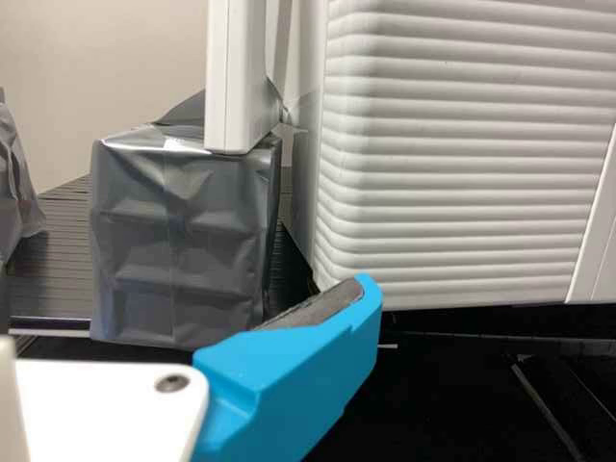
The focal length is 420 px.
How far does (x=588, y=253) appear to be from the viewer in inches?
8.08

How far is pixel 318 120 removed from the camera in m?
0.211

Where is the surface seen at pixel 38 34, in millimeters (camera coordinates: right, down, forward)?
(-520, -382, 819)

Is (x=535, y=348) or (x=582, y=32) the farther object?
(x=535, y=348)

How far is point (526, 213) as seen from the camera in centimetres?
19.5

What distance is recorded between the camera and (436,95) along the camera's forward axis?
0.576ft

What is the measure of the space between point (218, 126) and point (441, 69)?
96 mm

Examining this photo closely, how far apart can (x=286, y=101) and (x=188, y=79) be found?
610mm

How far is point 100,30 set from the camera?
0.806 meters

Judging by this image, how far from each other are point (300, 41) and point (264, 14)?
59mm

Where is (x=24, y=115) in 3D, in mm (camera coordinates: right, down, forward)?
(-583, -241, 875)

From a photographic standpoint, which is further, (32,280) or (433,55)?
(32,280)

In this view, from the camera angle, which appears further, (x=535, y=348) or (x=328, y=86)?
(x=535, y=348)

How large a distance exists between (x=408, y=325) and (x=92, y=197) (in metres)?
0.199

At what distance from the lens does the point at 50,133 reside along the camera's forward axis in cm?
88.1

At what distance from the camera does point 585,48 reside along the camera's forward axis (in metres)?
0.174

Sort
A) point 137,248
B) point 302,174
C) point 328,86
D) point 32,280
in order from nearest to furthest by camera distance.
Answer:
1. point 328,86
2. point 137,248
3. point 302,174
4. point 32,280

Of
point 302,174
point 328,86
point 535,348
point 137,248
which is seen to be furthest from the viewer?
point 535,348

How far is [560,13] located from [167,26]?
2.574 ft

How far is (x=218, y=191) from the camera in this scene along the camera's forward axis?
20.1 cm

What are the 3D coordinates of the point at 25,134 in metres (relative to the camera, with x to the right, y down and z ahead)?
(-0.590, -0.205, 0.890)

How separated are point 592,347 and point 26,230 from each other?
462mm

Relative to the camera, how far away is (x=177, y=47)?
2.648 ft
